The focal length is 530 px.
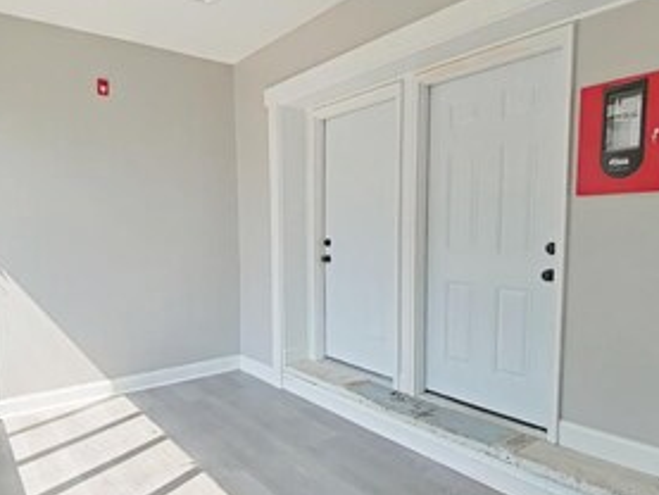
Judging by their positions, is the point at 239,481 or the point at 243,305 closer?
the point at 239,481

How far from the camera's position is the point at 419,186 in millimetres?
3109

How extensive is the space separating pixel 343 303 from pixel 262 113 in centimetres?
154

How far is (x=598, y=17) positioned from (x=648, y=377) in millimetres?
1553

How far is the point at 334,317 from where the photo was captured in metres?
3.97

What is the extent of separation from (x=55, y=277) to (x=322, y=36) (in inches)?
92.4

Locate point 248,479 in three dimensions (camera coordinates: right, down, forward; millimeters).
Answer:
(-391, 1148, 2527)

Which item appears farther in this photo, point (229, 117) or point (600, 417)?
point (229, 117)

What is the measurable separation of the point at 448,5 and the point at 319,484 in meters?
2.38

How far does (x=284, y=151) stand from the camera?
12.7 feet

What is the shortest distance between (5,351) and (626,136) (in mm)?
3700

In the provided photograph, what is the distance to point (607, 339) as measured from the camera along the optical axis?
2.32m

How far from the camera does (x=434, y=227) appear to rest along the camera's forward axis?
3137 millimetres

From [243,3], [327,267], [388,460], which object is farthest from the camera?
[327,267]

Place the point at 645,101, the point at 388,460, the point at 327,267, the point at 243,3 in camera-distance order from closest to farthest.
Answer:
the point at 645,101 → the point at 388,460 → the point at 243,3 → the point at 327,267

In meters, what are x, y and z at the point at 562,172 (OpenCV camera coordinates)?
(1.09, -0.33, 2.46)

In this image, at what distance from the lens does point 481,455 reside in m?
2.45

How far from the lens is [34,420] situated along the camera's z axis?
11.0 ft

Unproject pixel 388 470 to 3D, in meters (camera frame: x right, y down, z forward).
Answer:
(0.30, 1.14, 2.61)

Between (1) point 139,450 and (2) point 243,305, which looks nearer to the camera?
(1) point 139,450

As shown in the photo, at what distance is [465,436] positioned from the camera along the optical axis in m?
2.57

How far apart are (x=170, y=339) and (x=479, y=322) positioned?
2.37m

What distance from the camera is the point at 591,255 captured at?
237cm
